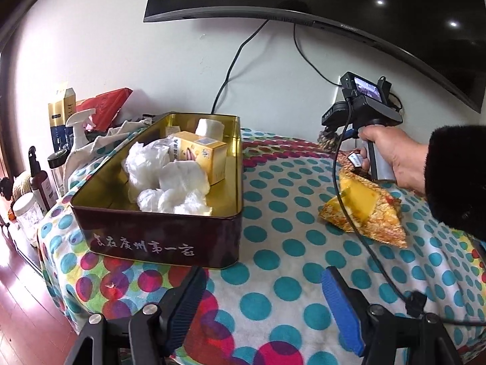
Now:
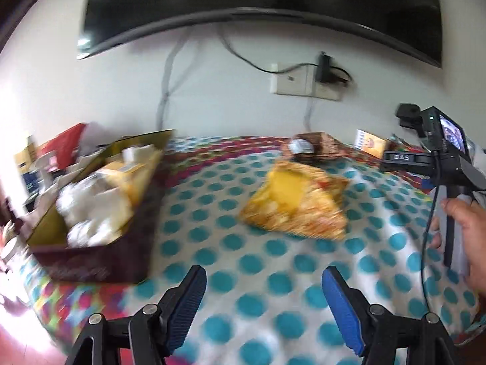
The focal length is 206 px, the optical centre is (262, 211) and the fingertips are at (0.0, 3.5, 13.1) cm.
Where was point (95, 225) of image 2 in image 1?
[177, 194]
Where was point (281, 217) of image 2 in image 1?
[355, 222]
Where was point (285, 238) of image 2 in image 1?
[359, 241]
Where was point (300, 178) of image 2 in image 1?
[372, 191]
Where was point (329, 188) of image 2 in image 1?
[393, 204]
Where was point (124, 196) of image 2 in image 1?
[203, 171]
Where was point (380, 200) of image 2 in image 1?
[421, 222]
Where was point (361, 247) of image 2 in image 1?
[413, 258]
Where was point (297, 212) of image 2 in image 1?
[368, 220]
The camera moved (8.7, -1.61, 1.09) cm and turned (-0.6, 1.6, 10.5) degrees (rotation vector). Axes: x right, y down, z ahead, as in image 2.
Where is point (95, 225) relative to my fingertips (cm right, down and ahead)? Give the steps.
Match in image 1: (177, 194)
Lens distortion: too large to triangulate
Depth by eye ≈ 15.9 cm
Right of the camera ≈ -17.1 cm
Down from the camera ≈ 1.4 cm
Offset = (right, down, depth) - fingertips = (-17.1, 1.4, 15.9) - (0.0, 3.5, 13.1) = (-17.1, -2.1, 2.8) cm
Between the fingers? no
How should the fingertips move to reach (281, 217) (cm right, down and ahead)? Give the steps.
Match in image 1: (355, 222)
Lens distortion: too large to triangulate
Depth by eye ≈ 22.3 cm
Right of the camera = (x - centre x) × depth / focal length = (281 - 262) × 22.3 / 206 = 2.1 cm
Down from the camera = (y - centre y) × depth / focal length = (217 - 211) × 22.3 / 206 = 0.6 cm
Offset = (right, down, depth) - fingertips = (2.1, 0.6, 22.3) - (0.0, 3.5, 13.1) = (2.1, -2.9, 9.2) cm
Between the fingers? no
